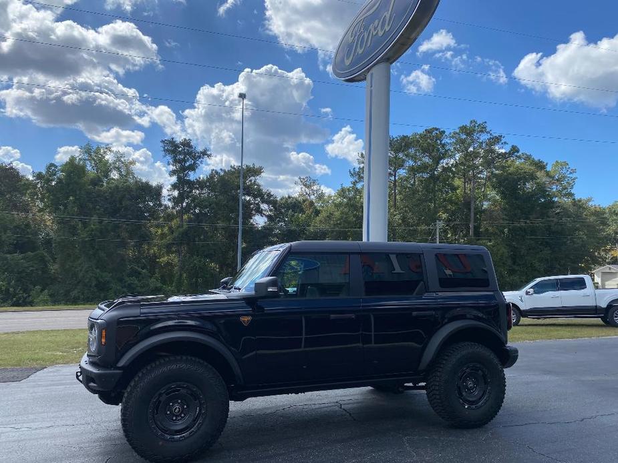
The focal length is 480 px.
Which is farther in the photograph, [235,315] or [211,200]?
[211,200]

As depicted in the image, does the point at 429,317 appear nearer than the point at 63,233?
Yes

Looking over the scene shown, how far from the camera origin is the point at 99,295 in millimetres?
39812

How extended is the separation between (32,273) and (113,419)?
132ft

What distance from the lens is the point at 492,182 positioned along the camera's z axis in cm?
4803

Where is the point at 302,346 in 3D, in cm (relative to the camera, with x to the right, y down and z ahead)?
(-6, 114, 471)

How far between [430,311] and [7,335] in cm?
1279

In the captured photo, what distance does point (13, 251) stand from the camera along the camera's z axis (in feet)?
134

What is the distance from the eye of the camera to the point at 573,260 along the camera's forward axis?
48.1m

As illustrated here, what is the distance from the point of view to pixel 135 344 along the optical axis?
430cm

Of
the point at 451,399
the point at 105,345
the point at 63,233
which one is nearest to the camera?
the point at 105,345

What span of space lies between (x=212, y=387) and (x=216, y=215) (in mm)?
39440

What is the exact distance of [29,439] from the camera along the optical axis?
192 inches

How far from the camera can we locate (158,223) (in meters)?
43.5

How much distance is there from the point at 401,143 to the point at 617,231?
45296 millimetres

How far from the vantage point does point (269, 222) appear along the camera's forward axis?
149 ft

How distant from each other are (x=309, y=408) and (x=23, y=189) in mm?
45675

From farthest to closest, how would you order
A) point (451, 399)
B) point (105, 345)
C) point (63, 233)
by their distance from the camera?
point (63, 233) > point (451, 399) > point (105, 345)

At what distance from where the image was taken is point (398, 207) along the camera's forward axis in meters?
47.0

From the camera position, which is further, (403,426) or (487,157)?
(487,157)

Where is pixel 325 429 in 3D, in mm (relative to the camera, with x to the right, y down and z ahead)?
(183, 2182, 5223)

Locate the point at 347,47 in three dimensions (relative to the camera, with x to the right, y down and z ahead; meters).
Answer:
(1.20, -5.74, 14.77)

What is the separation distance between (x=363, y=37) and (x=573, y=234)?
4285 cm
